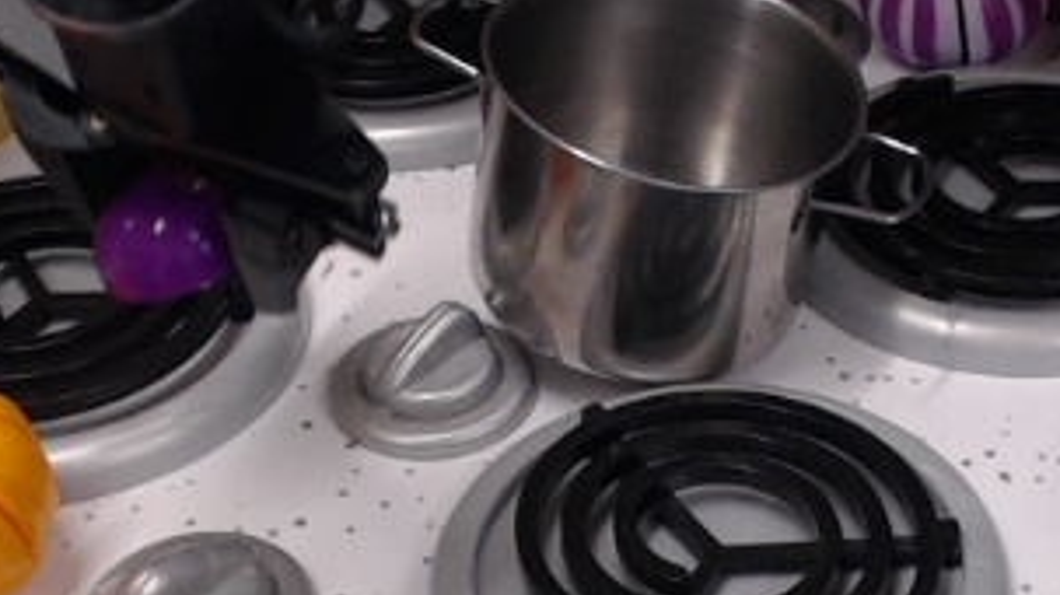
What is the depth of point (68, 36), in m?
0.411
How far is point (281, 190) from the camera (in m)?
0.441
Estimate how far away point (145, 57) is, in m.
0.403
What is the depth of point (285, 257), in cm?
45.1
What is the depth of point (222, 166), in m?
0.447
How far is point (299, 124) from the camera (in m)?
0.430
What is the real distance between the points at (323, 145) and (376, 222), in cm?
2.1
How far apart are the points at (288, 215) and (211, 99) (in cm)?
2.7
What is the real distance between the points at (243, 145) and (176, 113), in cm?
1.5
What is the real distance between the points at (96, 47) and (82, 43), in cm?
0.4
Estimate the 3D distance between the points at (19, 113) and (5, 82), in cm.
0.7
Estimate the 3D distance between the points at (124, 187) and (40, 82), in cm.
4.8
